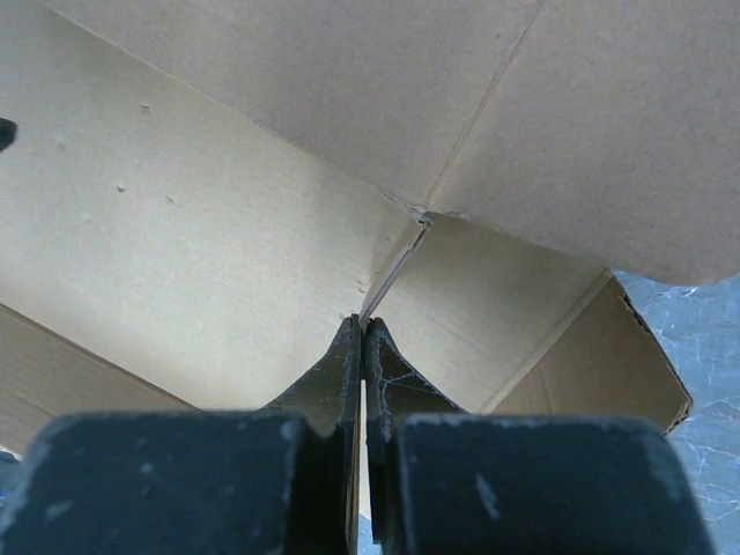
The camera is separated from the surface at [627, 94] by 83 millimeters.
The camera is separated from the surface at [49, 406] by 223 millimeters.
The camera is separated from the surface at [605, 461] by 32 millimeters.
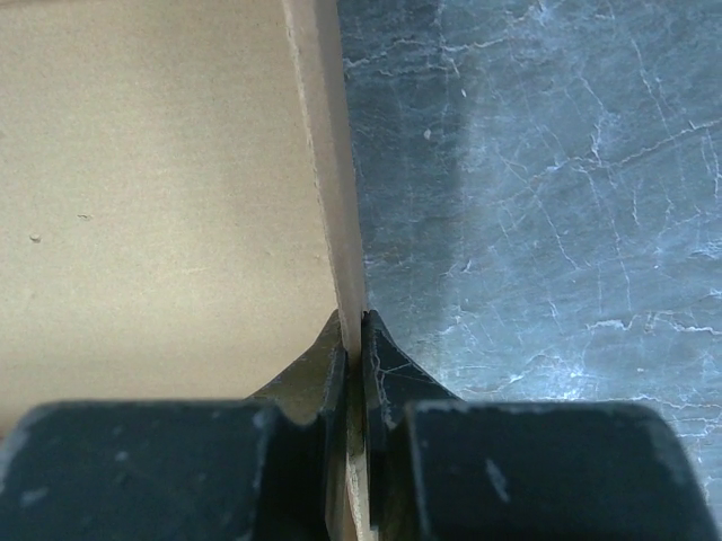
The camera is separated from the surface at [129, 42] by 128 millimeters.
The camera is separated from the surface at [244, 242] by 158 millimeters.
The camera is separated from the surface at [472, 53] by 126 millimeters.
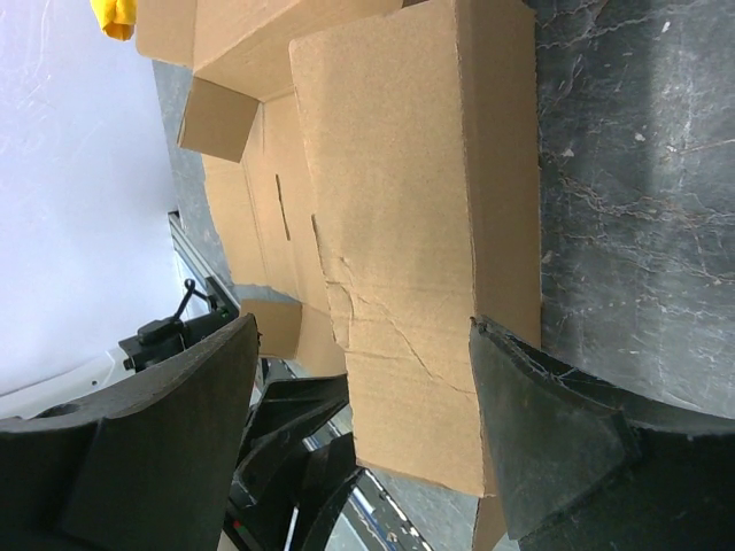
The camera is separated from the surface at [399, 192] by 158 millimeters.
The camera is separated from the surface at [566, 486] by 78 millimeters.
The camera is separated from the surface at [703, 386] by 157 millimeters.
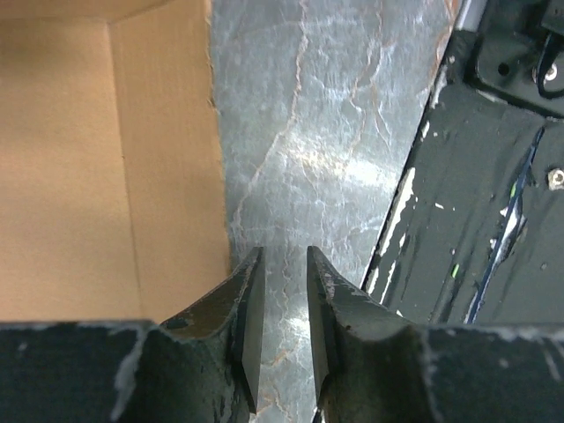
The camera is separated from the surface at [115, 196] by 167 millimeters.
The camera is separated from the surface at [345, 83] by 174 millimeters.
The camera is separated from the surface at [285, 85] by 171 millimeters.
